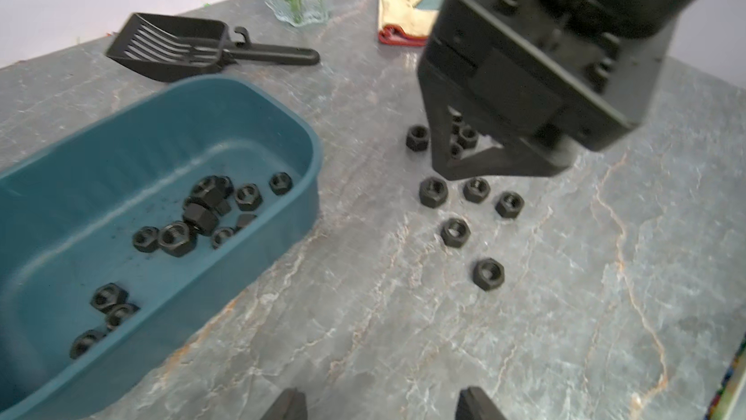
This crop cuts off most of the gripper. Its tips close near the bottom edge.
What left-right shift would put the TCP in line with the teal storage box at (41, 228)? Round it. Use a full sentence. The horizontal offset in the image from the tool tip to the teal storage box at (41, 228) is 26 cm left.
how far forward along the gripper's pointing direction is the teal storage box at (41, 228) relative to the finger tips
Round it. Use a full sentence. Measured along the approach axis, the fingertips are short of the teal storage box at (41, 228) by 15 cm.
